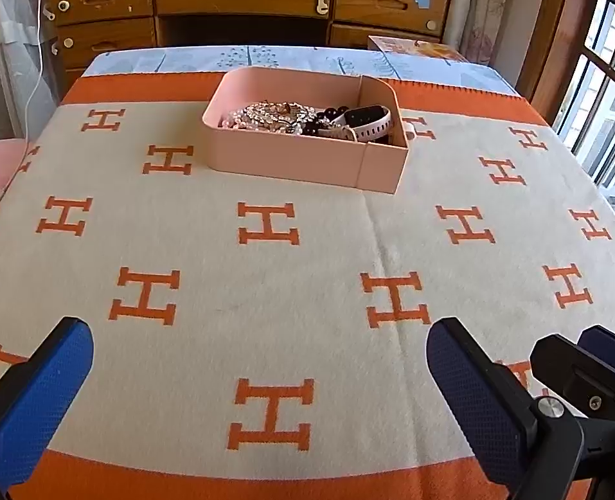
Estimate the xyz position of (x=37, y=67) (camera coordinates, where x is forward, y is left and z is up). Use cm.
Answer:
(94.6, 85.4, 57.2)

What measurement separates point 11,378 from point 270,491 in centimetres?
16.3

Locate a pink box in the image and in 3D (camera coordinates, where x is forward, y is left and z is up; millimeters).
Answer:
(291,159), at (328, 13, 76)

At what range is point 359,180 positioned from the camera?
0.338 m

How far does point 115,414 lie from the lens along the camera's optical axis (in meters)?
0.200

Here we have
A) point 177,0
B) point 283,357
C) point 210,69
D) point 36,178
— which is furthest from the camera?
point 177,0

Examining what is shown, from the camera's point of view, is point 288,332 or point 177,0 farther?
point 177,0

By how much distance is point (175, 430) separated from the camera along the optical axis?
0.201 m

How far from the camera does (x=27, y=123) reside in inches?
39.09

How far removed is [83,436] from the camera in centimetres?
18.7

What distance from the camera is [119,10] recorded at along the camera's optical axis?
874 millimetres

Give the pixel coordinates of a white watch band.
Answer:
(372, 128)

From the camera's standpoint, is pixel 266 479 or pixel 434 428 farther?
pixel 434 428

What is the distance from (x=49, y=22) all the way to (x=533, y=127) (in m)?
1.292

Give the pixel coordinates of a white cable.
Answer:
(34, 95)

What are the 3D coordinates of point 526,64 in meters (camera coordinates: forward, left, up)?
(0.839, -0.594, 0.459)

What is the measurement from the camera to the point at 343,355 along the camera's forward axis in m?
0.246

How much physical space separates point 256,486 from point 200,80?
446 millimetres

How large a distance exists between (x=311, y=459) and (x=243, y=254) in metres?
0.153

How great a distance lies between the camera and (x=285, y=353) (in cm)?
24.3
